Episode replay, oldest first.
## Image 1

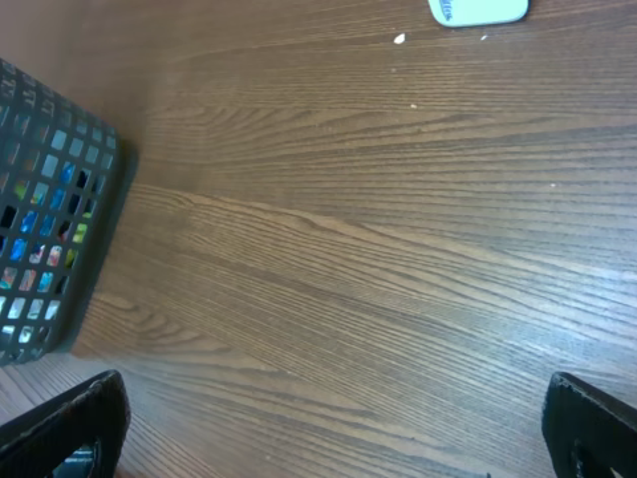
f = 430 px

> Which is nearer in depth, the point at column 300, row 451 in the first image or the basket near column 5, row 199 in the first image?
the point at column 300, row 451 in the first image
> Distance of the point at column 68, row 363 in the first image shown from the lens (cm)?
about 63 centimeters
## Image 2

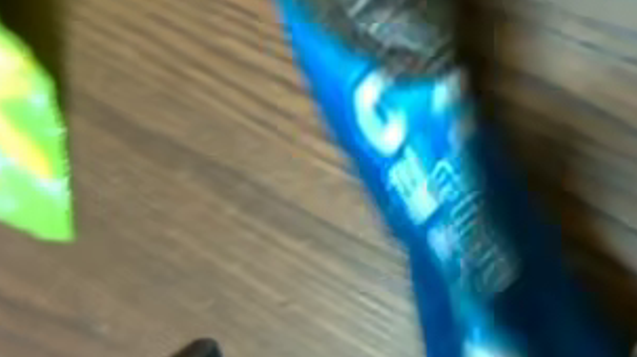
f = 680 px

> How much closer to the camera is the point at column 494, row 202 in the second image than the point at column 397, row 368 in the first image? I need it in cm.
22 centimeters
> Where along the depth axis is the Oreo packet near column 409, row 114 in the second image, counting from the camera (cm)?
about 14 centimeters
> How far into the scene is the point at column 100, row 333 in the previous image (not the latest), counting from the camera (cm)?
about 61 centimeters
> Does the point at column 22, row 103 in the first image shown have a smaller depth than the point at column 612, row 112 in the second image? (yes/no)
no
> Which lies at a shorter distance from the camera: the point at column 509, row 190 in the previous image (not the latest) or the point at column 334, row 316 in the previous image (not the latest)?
the point at column 509, row 190 in the previous image (not the latest)
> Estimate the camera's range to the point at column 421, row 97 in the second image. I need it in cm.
about 14 centimeters
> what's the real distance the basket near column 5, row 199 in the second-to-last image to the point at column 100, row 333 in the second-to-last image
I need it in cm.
about 21 centimeters
